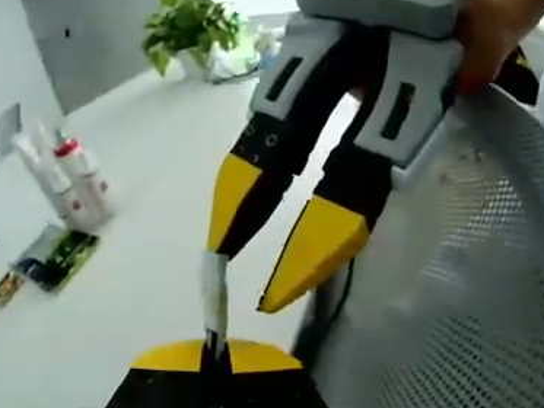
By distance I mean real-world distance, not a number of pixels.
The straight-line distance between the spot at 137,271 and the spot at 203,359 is 11.6 inches.
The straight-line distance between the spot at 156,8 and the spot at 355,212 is 115.6 inches.
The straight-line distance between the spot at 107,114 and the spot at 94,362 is 36.6 inches.
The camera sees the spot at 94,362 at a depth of 9.6 inches.
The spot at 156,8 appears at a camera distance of 87.7 inches.
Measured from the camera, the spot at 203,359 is 3.4 inches away.
